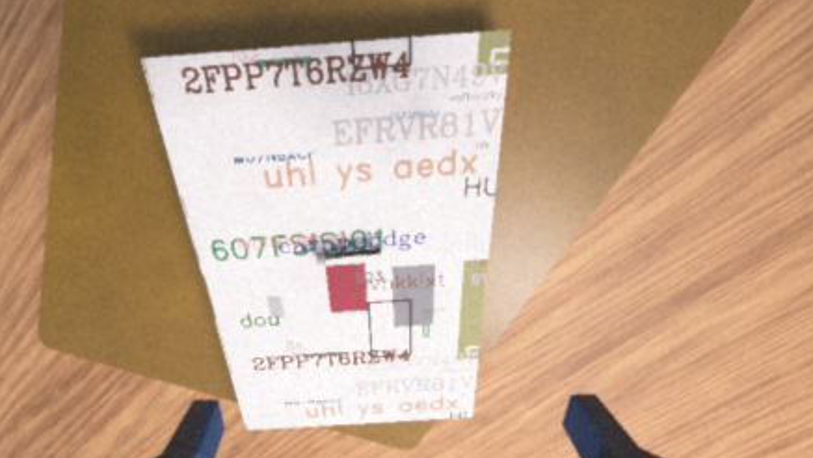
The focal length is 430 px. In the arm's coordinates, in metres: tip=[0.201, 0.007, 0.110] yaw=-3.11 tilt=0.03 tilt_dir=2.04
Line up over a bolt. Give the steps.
Bolt: at (345, 254)
Going straight down, the gripper lands at: (375, 262)
Error right in the image ≈ -0.014 m
Error up in the image ≈ 0.007 m
Image right, in the arm's axes = (cos(yaw), sin(yaw)) = (cos(-3.11), sin(-3.11)) = (-1.000, -0.032)
Image up, in the arm's axes = (-sin(yaw), cos(yaw)) = (0.032, -1.000)
Move = error right * image right + error up * image up = -0.014 * (-1.000, -0.032) + 0.007 * (0.032, -1.000) = (0.014, -0.007) m
Target = tip + move = (0.201, 0.007) + (0.014, -0.007) = (0.215, 0.000) m
Length of the move = sqrt(0.014^2 + (-0.007)^2) = 0.016 m
Lined up before moving (within 0.02 m)? 0.016 < 0.02, so yes
